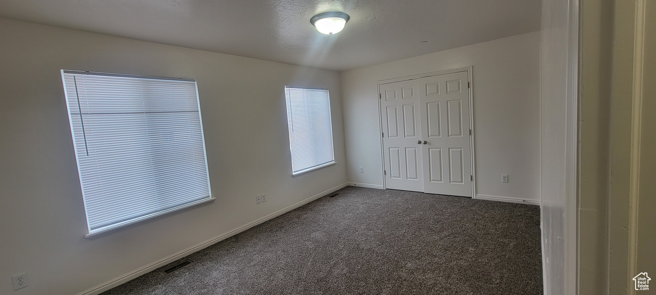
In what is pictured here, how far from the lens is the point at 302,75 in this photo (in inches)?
190

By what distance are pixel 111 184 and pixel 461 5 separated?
3867mm

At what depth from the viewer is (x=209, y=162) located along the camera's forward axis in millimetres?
3449

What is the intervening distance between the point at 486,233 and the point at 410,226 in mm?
869

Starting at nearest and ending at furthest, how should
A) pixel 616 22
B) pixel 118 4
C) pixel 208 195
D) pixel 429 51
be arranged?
pixel 616 22 < pixel 118 4 < pixel 208 195 < pixel 429 51

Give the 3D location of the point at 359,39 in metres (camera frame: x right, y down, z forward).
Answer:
(0.40, -1.38, 3.38)

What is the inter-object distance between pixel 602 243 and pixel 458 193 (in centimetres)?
467

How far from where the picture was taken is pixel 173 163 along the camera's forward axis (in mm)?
3139

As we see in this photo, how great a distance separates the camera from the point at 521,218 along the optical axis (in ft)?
11.4

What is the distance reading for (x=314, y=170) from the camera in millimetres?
5000

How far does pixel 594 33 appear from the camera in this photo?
315mm

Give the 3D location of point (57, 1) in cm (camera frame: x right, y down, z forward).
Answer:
(-200, -108, 196)

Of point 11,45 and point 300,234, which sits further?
point 300,234

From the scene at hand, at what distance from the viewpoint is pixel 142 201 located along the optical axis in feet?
9.41

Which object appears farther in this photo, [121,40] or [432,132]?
[432,132]

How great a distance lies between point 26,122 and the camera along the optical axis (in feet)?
7.39

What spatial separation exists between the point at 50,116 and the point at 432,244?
3.95 metres

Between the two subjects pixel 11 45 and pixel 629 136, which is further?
pixel 11 45

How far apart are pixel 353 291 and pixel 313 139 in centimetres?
312

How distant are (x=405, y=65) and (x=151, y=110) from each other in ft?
13.1

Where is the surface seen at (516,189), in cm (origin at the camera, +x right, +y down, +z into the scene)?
(288, 64, 405)

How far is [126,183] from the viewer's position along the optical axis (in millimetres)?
2752

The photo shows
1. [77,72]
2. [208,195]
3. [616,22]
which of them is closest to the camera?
[616,22]
